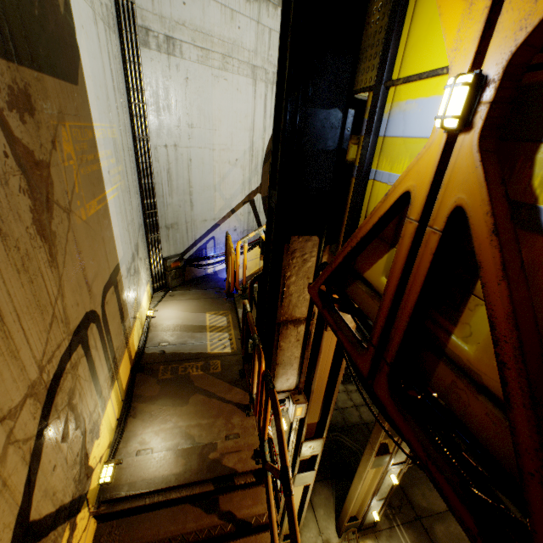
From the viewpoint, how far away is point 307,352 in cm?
391

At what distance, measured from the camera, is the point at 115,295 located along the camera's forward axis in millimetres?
3895

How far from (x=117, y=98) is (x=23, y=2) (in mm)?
2455

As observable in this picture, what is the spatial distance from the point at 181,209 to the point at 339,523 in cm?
923

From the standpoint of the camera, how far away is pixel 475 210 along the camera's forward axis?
1086 mm

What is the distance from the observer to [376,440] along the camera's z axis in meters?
5.59

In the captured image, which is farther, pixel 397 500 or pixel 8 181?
pixel 397 500

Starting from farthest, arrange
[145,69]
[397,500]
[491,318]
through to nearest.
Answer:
1. [397,500]
2. [145,69]
3. [491,318]

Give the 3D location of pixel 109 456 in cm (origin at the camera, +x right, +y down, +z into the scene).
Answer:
(-200, 227, 334)

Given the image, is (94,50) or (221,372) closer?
(94,50)

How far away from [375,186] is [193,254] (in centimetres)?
598

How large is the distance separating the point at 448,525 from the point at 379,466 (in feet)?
14.9

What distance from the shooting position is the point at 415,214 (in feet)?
4.57

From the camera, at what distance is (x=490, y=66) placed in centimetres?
101

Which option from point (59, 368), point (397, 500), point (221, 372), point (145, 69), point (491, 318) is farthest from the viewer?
point (397, 500)

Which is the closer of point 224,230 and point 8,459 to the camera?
point 8,459

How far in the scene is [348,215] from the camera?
87.6 inches

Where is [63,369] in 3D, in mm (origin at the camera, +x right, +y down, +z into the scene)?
(-1848, 869, 2408)

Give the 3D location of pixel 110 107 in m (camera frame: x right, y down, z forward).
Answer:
(-2.34, -2.39, 3.95)

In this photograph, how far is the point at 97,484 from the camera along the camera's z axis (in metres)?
3.04

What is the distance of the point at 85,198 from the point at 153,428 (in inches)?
120

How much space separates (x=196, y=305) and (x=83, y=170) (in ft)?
12.8

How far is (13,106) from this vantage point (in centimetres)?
188
